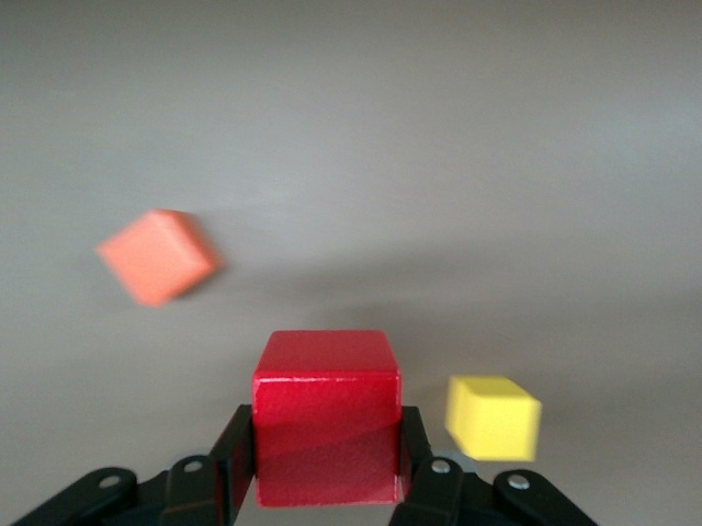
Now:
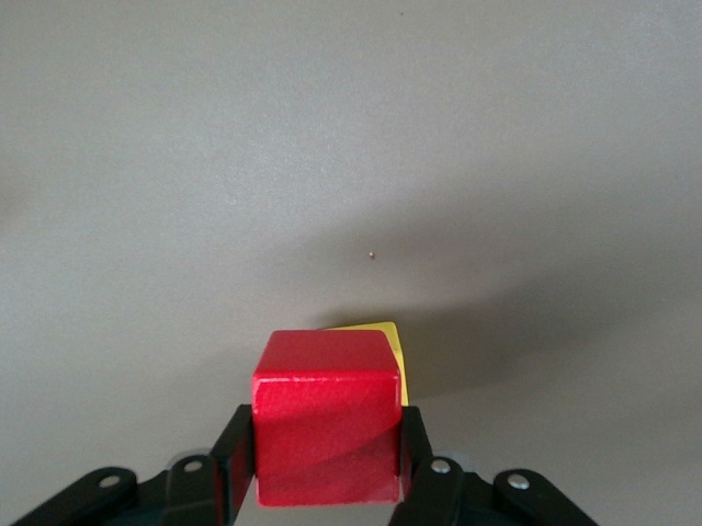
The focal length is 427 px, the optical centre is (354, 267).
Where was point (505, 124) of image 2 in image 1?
[592, 271]
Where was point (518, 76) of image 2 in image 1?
[604, 245]
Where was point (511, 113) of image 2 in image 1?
[597, 265]
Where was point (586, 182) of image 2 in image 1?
[628, 312]
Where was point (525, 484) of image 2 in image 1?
on the gripper
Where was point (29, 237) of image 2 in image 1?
[287, 281]
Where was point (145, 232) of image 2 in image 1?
[367, 293]
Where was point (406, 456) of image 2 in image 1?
on the gripper
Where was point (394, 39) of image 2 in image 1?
[543, 210]
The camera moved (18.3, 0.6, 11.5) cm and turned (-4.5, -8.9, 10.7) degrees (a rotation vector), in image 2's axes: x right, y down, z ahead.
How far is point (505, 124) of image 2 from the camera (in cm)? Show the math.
Match in image 1: (592, 271)
Lens distortion: small
With the camera's turn undone = (592, 271) rotated by (4.5, 8.9, -10.7) degrees = (682, 180)
Shift in x = 682 - 505 = 177 px
Pixels from centre = 682 - 354 = 328 px
Depth = (focal length × move right - pixels from centre × move ahead) / shift = (427 × 18.3 - 328 × 11.5) / 177 = (7814.1 - 3772) / 177 = 4042.1 / 177 = 22.8 cm
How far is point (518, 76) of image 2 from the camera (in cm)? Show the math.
Match in image 1: (604, 245)
Lens distortion: small
With the camera's turn undone = (604, 245) rotated by (4.5, 8.9, -10.7) degrees = (693, 148)
Shift in x = 693 - 518 = 175 px
Pixels from centre = 693 - 354 = 339 px
Depth = (focal length × move right - pixels from centre × move ahead) / shift = (427 × 18.3 - 339 × 11.5) / 175 = (7814.1 - 3898.5) / 175 = 3915.6 / 175 = 22.4 cm
